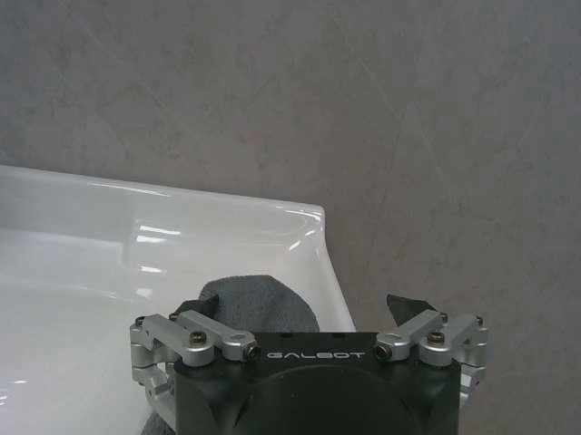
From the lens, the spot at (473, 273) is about 501 mm away.
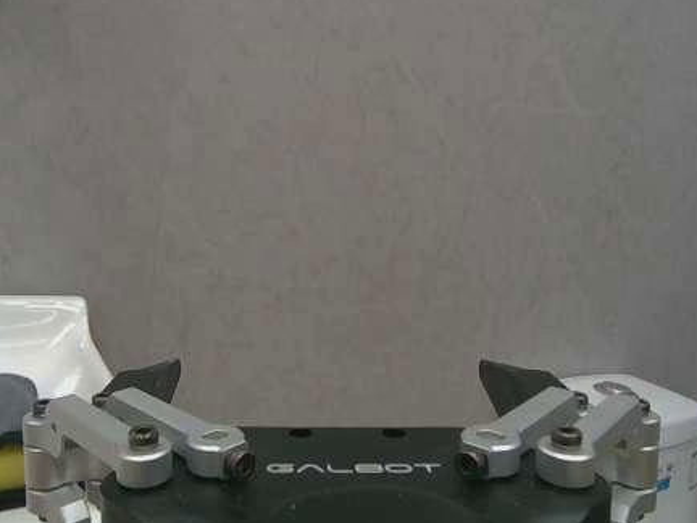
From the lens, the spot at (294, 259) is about 820 mm away.
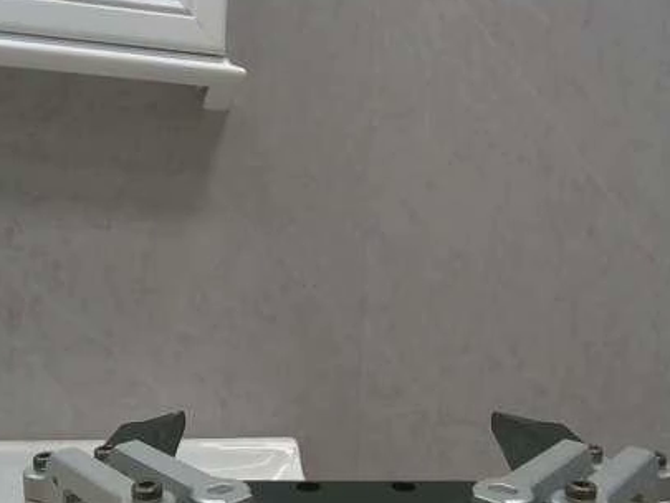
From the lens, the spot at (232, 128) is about 729 mm away.
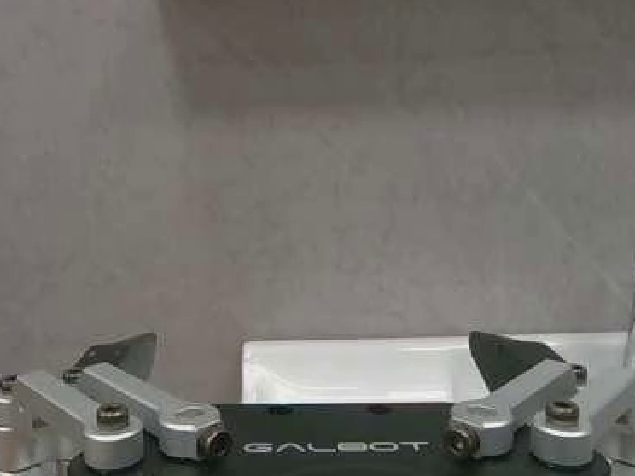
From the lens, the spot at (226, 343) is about 726 mm away.
